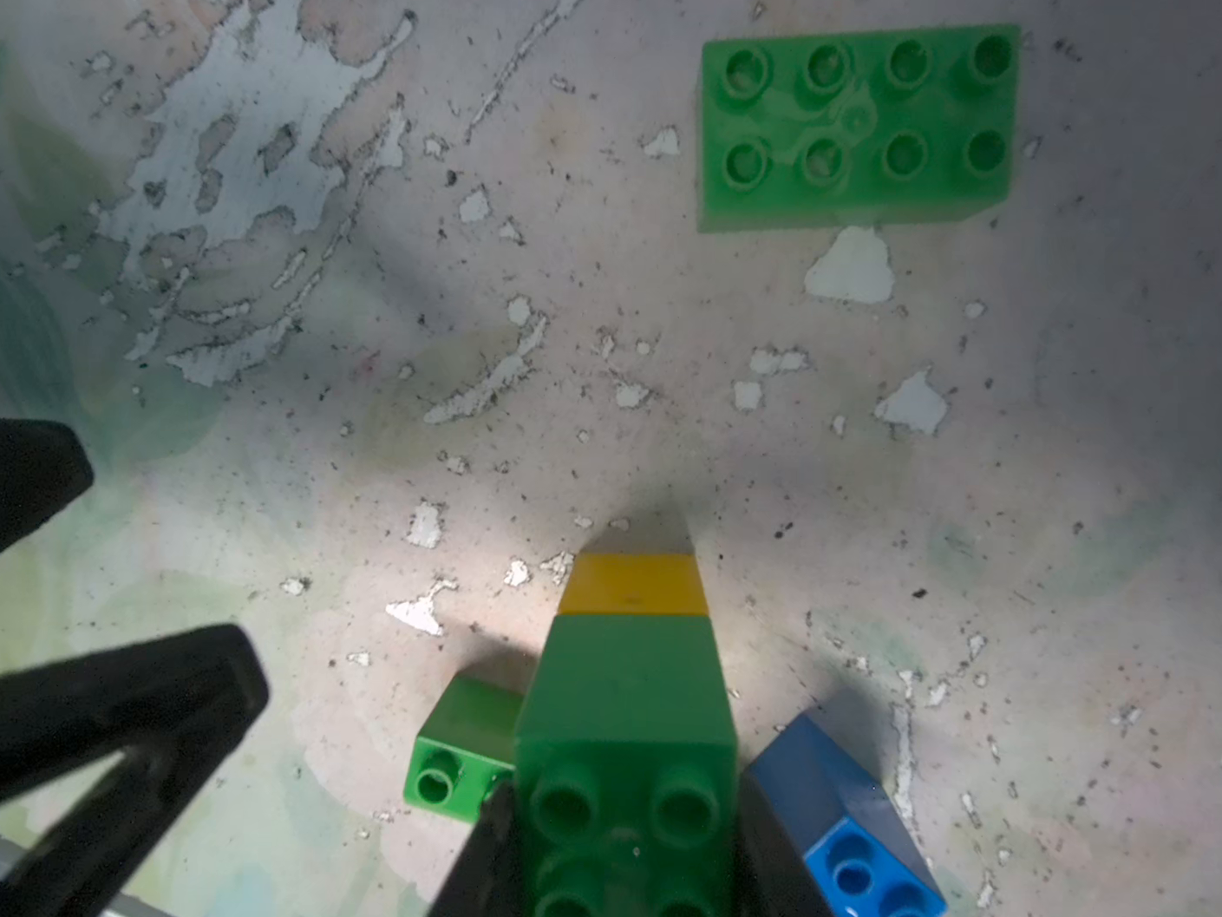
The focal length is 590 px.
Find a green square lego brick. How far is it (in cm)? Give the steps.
Location: (856, 128)
Opposite edges: (701, 134), (1013, 121)
Apparent size = sqrt((1013 - 701)^2 + (134 - 121)^2) = 312 px
Physical size: about 6.3 cm
Depth = focal length * physical size / apparent size = 590 * 6.3 / 312 = 11.9 cm
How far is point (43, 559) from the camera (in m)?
0.17
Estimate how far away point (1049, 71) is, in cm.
13.7
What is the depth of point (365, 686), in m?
0.17
